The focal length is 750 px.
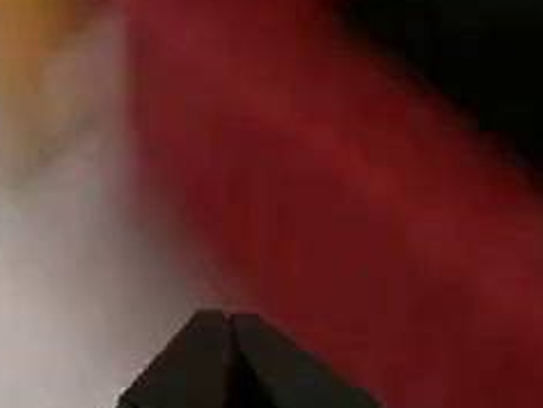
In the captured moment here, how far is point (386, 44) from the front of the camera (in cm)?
45.5

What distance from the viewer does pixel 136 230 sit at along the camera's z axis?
1.630ft

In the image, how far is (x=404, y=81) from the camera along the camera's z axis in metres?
0.455

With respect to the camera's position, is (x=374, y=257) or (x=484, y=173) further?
(x=484, y=173)

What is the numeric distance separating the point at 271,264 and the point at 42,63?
0.230 m

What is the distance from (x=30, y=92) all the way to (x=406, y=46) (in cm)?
24.4

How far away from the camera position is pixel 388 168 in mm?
276

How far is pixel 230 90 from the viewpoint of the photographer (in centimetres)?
32.4

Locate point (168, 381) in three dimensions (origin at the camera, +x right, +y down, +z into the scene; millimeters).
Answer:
(-11, 19, 78)

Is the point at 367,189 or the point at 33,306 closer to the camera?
the point at 367,189

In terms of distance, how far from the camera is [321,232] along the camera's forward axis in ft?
1.030

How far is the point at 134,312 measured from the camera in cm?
45.1

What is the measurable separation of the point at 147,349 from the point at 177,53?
183mm

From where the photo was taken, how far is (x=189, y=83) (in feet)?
1.146

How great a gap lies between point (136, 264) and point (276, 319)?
0.131m

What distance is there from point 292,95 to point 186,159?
0.112m

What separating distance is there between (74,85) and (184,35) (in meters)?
0.211

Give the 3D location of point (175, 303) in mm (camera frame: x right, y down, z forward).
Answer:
(-61, 62, 461)

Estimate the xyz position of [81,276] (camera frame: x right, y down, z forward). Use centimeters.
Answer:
(-12.2, 4.6, 46.5)

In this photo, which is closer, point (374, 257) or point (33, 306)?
point (374, 257)

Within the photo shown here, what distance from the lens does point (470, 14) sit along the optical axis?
1.440ft
